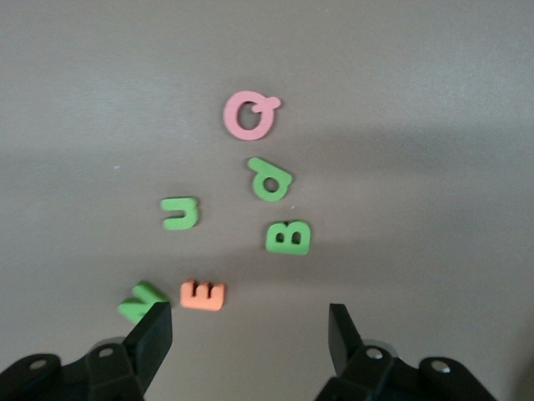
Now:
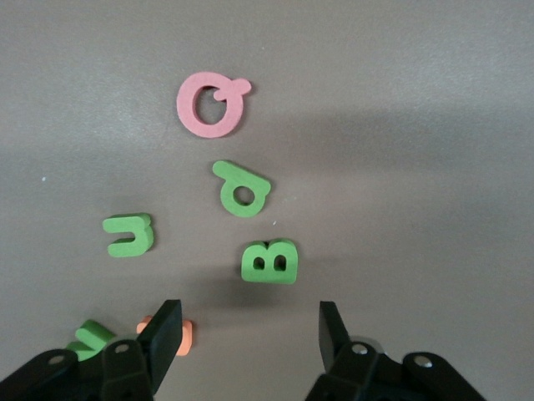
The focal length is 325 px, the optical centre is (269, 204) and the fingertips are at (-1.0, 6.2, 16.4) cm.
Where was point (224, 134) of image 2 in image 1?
[257, 138]
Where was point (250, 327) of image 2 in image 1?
[270, 289]
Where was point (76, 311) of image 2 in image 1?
[133, 272]
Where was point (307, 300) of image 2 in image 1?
[316, 269]
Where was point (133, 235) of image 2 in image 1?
[183, 212]
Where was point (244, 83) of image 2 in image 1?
[276, 100]
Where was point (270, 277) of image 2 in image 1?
[288, 249]
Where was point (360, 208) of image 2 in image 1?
[361, 199]
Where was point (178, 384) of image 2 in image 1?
[209, 336]
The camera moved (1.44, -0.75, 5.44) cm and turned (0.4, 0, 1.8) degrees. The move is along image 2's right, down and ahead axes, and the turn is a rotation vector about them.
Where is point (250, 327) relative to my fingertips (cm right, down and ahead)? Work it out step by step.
Match in image 1: (270, 289)
Lens distortion: small
With the camera's turn undone = (270, 289) rotated by (-0.4, 0, -1.8) degrees = (273, 291)
Parallax in y = 291 − 327 = -36 px
Pixels from centre = 291 − 204 = 87 px
Depth = (focal length × move down − pixels from centre × move ahead) ÷ parallax = (325 × (-0.75) − 87 × 5.44) ÷ (-36) = (-243.75 − 473.28) ÷ (-36) = -717.03 ÷ (-36) = 19.9 cm
Right of the camera = (x − centre x) × depth ÷ focal length = (250 − 269) × 19.9 ÷ 325 = -1.2 cm
Down from the camera = (y − centre y) × depth ÷ focal length = (327 − 204) × 19.9 ÷ 325 = 7.5 cm
Offset = (right, down, depth) − fingertips = (-1.2, 7.5, 19.9) − (-1.0, 6.2, 16.4) = (-0.2, 1.3, 3.5) cm
Between the fingers? no
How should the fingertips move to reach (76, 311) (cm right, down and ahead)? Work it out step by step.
Match in image 1: (133, 272)
Lens distortion: small
With the camera's turn undone = (133, 272) rotated by (-0.4, 0, -1.8) degrees = (135, 279)
Parallax in x = 135 − 76 = 59 px
Pixels from centre = 135 − 269 = -134 px
Depth = (focal length × move right − pixels from centre × move ahead) ÷ parallax = (325 × 1.44 − (-134) × 5.44) ÷ 59 = (468 − (-728.96)) ÷ 59 = 1196.96 ÷ 59 = 20.3 cm
Right of the camera ≈ -12.2 cm
Down from the camera ≈ 6.8 cm
Offset = (right, down, depth) − fingertips = (-12.2, 6.8, 20.3) − (-1.0, 6.2, 16.4) = (-11.2, 0.6, 3.9) cm
Between the fingers? no
